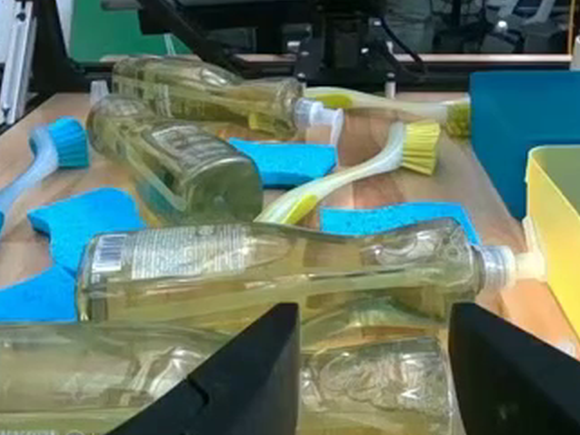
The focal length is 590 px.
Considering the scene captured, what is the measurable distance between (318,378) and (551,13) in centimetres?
317.1

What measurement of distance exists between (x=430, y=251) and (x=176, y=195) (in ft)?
0.60

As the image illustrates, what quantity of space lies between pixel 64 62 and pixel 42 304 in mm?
525

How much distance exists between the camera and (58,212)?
426 millimetres

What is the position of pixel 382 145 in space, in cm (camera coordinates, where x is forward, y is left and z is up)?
(54.3, -8.7, 6.7)

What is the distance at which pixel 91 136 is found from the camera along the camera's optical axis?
0.55 m

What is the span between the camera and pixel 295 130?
22.53 inches

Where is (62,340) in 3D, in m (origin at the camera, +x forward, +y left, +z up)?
(0.212, 0.080, -0.044)

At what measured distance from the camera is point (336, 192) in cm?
45.8

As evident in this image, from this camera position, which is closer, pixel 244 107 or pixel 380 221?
pixel 380 221

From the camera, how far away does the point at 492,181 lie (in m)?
0.47

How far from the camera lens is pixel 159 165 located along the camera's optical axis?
404mm

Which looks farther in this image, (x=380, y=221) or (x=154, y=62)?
(x=154, y=62)

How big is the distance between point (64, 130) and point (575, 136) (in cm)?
48.7

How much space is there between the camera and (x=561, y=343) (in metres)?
0.30

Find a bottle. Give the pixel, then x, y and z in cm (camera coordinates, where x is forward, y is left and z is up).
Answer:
(127, 379), at (20.0, 5.4, -5.5)

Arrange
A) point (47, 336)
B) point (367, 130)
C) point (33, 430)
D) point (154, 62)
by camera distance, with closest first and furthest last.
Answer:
point (33, 430) → point (47, 336) → point (367, 130) → point (154, 62)

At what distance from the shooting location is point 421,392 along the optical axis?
20.9cm
